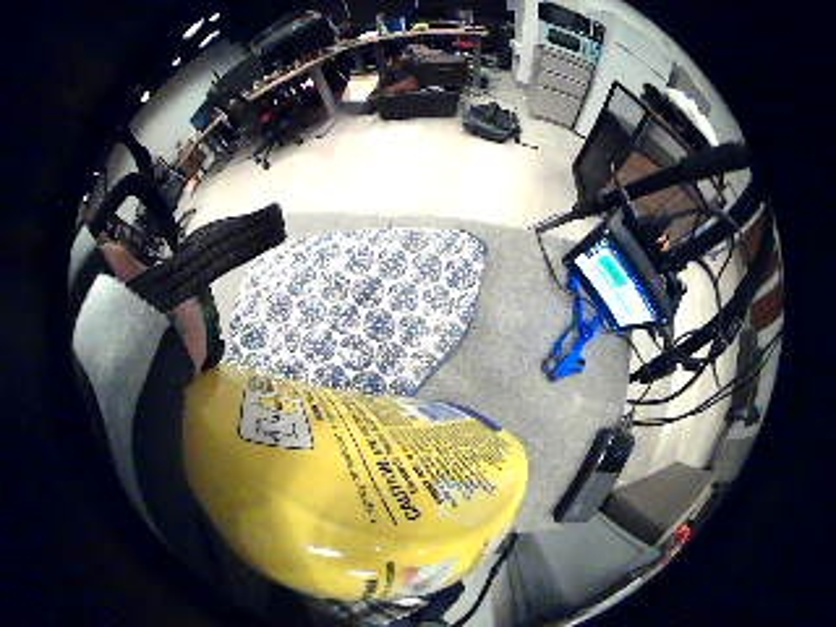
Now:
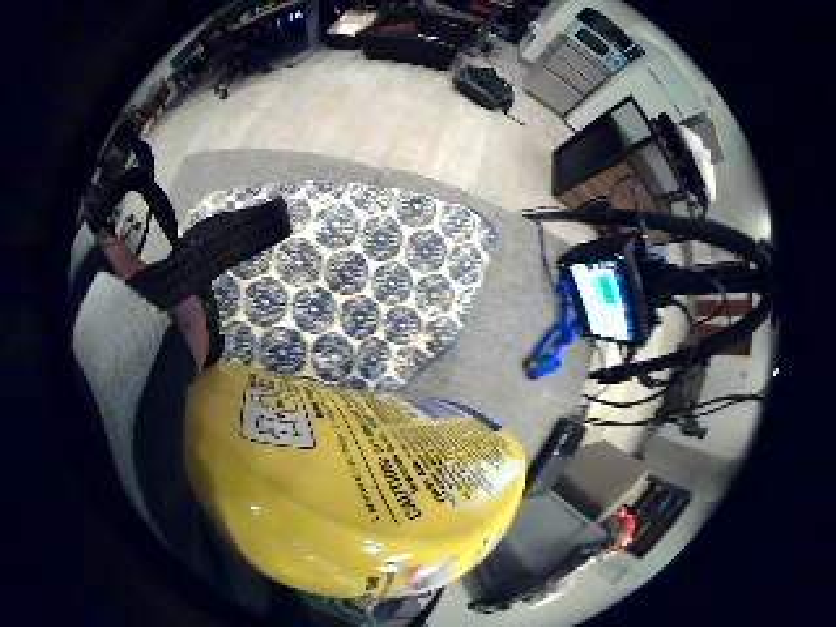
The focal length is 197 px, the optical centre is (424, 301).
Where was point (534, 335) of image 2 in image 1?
[548, 334]
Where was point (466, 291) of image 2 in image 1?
[462, 296]
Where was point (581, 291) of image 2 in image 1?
[593, 282]
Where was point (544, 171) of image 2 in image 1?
[568, 187]
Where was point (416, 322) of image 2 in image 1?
[425, 327]
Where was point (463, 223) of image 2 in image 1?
[453, 242]
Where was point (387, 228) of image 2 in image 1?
[395, 255]
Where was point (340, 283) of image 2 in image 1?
[363, 299]
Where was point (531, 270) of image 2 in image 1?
[535, 272]
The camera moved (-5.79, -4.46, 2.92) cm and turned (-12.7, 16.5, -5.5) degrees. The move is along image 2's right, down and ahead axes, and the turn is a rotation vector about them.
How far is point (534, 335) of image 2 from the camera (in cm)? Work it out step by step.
Match in image 1: (548, 334)
Lens distortion: too large to triangulate
Depth by eye ≈ 23.5 cm
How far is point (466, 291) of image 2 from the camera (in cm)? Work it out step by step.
Match in image 1: (462, 296)
Lens distortion: small
With the camera's turn undone = (462, 296) rotated by (12.7, -16.5, 5.5) degrees = (407, 252)
Shift in x = 407 - 466 = -59 px
Pixels from centre = 407 - 424 = -17 px
Depth = (focal length · move right - pixels from centre · move ahead) / shift = (197 · (-5.79) - (-17) · 2.92) / (-59) = (-1140.63 - (-49.64)) / (-59) = -1090.99 / (-59) = 18.5 cm
